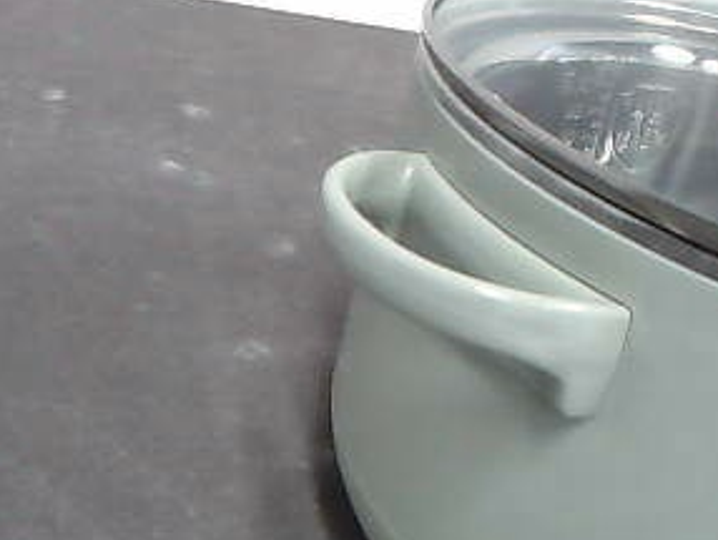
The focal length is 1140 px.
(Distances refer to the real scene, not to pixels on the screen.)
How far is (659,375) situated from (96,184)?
33.7 cm

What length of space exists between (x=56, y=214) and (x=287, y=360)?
0.406 feet

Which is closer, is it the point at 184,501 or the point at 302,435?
the point at 184,501

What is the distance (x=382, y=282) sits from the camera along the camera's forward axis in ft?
0.717

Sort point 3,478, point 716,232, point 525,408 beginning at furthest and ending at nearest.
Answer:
point 3,478, point 525,408, point 716,232

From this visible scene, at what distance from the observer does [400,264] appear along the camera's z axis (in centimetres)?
21.7

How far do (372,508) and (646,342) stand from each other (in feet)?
0.347

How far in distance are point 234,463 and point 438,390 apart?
0.367 ft

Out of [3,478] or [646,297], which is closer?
[646,297]

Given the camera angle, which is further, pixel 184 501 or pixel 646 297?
pixel 184 501

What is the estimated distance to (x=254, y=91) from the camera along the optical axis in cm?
63.3

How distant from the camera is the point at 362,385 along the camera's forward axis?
29.1cm

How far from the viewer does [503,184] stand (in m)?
0.228

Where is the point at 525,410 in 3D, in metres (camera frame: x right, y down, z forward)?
(0.034, 0.029, 0.230)

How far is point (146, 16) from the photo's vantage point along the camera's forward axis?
707 mm

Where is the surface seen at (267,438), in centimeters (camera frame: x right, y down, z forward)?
(-2.9, 5.3, 35.8)

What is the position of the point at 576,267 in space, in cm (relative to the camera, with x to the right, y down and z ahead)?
(4.1, -0.1, 21.4)

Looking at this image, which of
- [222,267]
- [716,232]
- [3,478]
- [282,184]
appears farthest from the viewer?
[282,184]

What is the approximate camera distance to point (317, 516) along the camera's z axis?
0.328 meters

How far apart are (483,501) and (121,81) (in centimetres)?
41.4

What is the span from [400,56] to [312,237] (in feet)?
0.946

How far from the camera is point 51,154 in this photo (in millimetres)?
514

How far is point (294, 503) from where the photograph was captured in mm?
332
